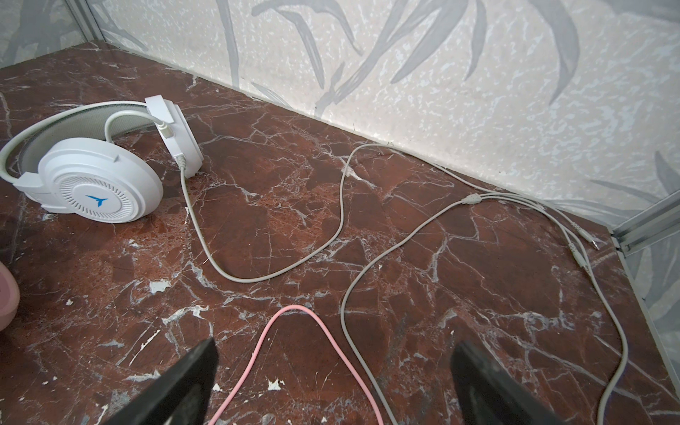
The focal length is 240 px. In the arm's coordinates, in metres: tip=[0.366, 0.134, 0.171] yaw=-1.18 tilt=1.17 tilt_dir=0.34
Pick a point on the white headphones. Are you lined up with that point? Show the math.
White headphones: at (92, 191)
Where the gripper would land if lowered vertically: (309, 395)
Error right in the image: about -0.230 m
Error up in the image: about 0.152 m
Image right, in the arm's axes = (cos(yaw), sin(yaw)) = (cos(-1.18), sin(-1.18)) = (0.381, -0.925)
Image up, in the arm's axes = (-sin(yaw), cos(yaw)) = (0.925, 0.381)
Move = error right * image right + error up * image up = -0.230 * (0.381, -0.925) + 0.152 * (0.925, 0.381) = (0.053, 0.271) m
Target = tip + move = (0.366, 0.134) + (0.053, 0.271) = (0.419, 0.405) m
Distance to move = sqrt(0.053^2 + 0.271^2) = 0.276 m
Lined up (within 0.02 m)? 0.276 >= 0.02, so no
